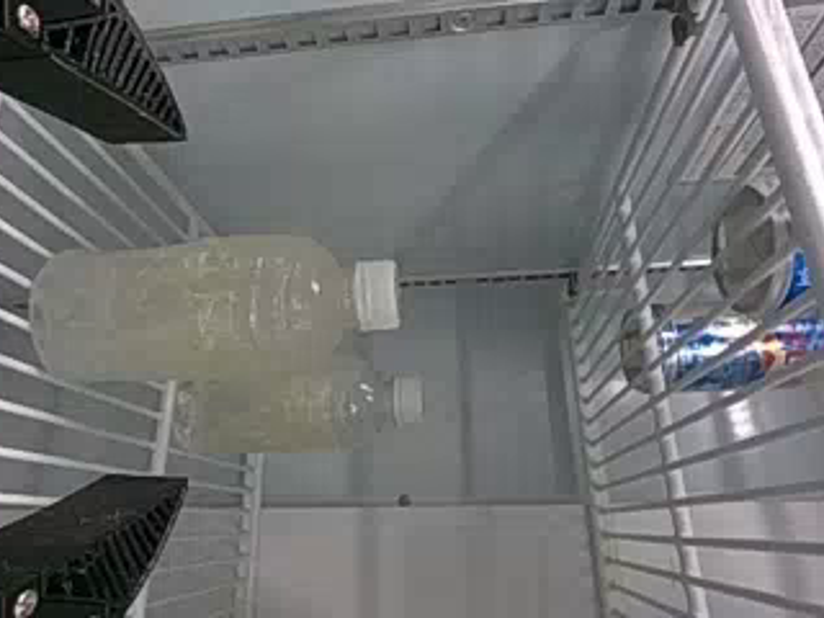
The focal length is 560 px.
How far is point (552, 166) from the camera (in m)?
0.348
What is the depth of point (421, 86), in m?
0.282
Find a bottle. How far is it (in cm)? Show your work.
Location: (233, 305)
Opposite edges: (33, 319), (395, 296)
Apparent size = √((395 - 33)² + (319 - 296)²) = 363 px
Real size ≈ 15.4 cm
Depth = focal length · real size / apparent size = 560 · 15.4 / 363 = 23.8 cm
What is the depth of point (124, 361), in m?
0.232
